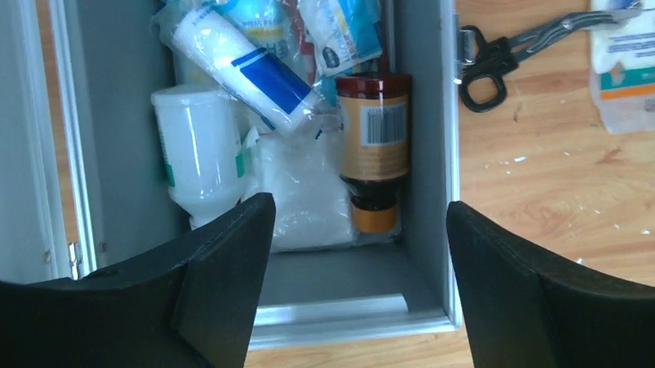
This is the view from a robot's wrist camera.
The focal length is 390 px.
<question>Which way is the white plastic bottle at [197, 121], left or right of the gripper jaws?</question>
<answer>left</answer>
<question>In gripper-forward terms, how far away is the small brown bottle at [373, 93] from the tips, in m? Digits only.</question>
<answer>0.084</answer>
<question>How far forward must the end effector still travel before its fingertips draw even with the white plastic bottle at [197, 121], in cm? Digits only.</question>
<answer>6.8</answer>
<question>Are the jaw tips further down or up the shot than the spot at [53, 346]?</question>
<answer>up</answer>
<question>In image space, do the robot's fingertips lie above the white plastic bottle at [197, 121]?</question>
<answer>no</answer>
